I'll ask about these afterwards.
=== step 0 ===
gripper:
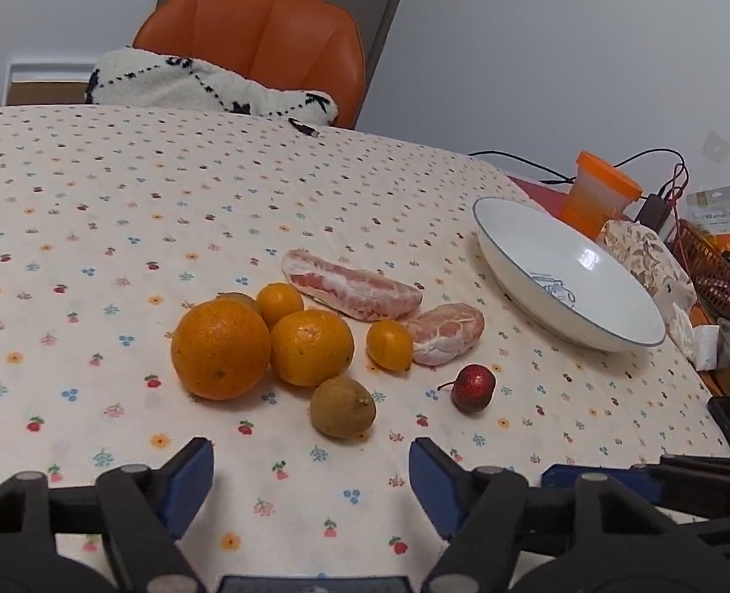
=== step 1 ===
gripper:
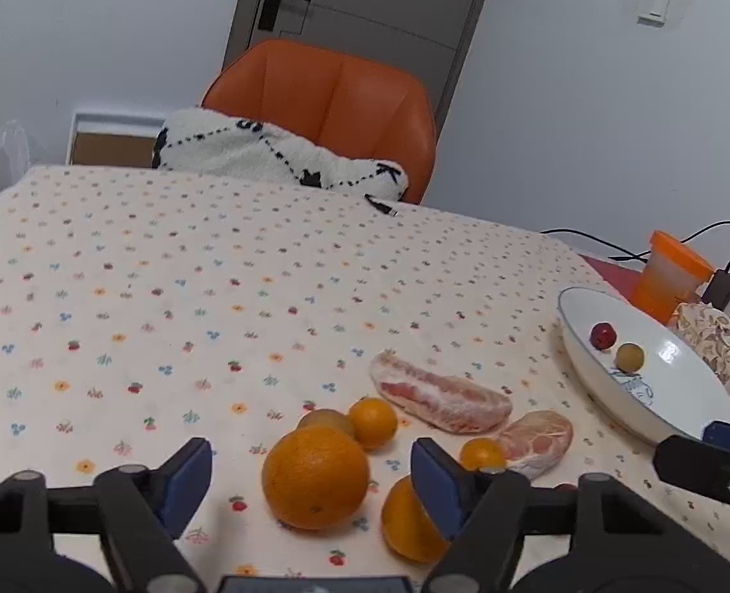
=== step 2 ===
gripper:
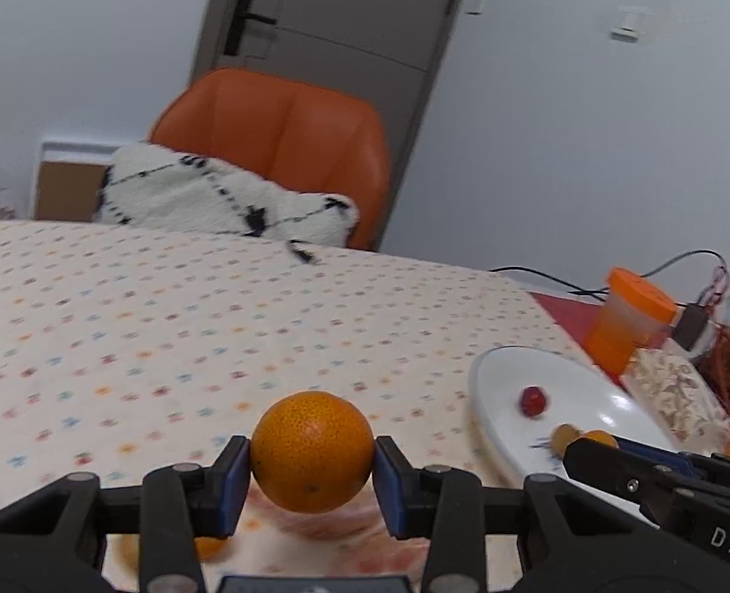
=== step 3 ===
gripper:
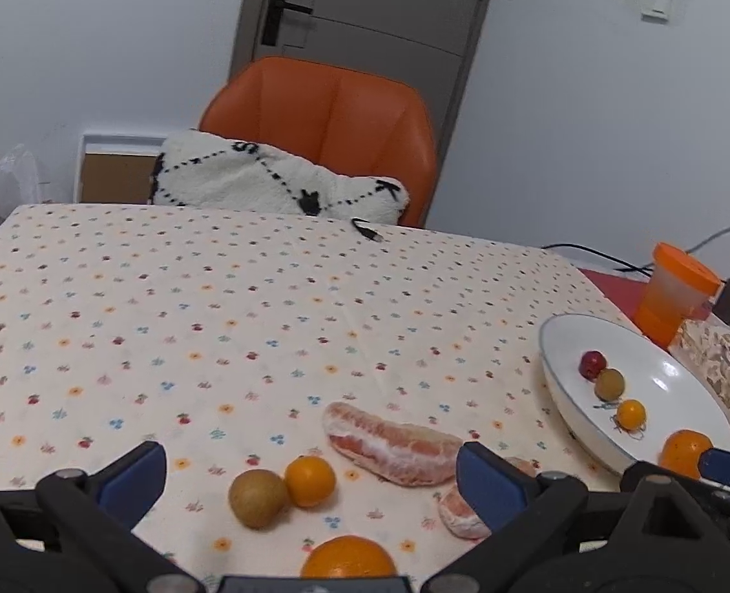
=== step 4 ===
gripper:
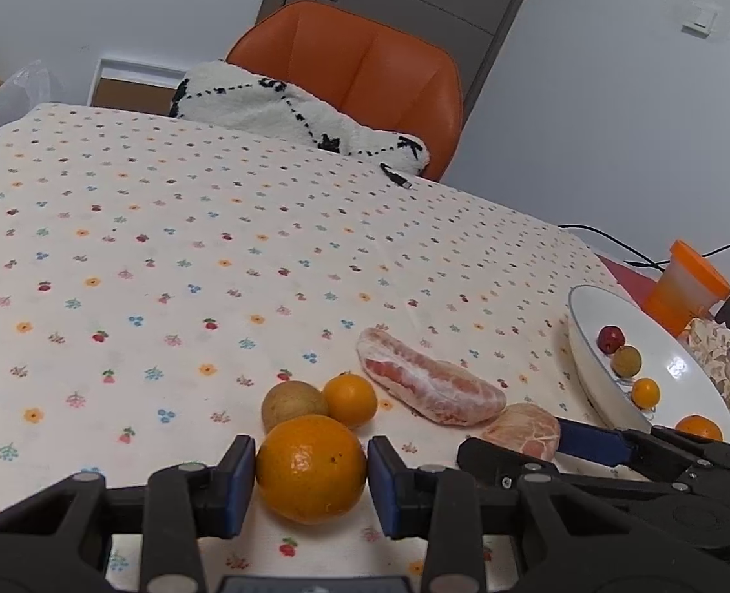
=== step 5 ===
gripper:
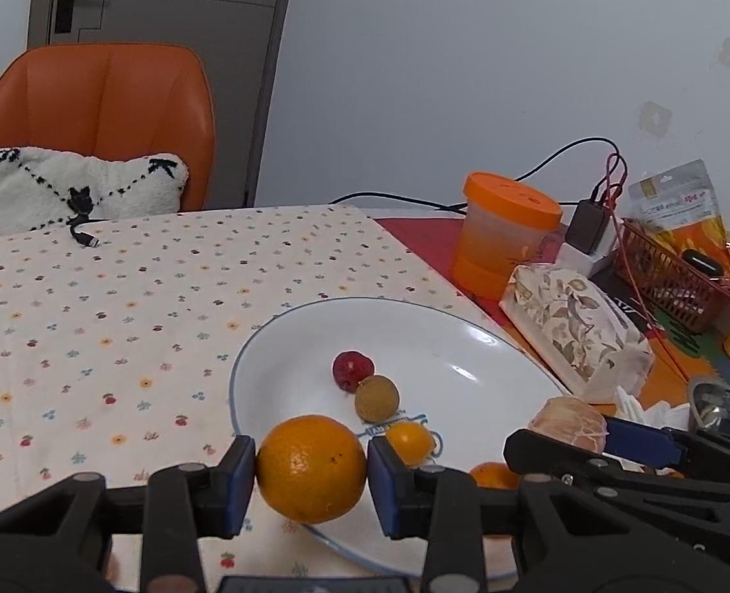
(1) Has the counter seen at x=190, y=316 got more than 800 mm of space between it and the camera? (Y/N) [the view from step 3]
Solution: N
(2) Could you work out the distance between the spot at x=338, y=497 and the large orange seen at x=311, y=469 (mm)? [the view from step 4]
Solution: approx. 13 mm
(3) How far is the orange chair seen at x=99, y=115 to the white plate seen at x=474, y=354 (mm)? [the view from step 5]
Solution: approx. 784 mm
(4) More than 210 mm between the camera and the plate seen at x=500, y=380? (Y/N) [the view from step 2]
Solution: Y
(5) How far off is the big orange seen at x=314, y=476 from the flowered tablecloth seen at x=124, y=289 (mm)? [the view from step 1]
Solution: approx. 188 mm
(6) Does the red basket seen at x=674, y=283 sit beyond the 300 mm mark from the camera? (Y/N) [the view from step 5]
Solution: Y
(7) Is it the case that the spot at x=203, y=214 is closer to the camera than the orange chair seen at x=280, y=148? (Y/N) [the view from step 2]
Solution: Y
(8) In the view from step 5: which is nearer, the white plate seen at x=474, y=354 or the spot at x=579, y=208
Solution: the white plate seen at x=474, y=354
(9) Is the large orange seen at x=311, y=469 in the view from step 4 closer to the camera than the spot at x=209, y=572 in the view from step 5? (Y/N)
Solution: Y
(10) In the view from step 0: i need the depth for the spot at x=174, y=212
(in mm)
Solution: approx. 307 mm
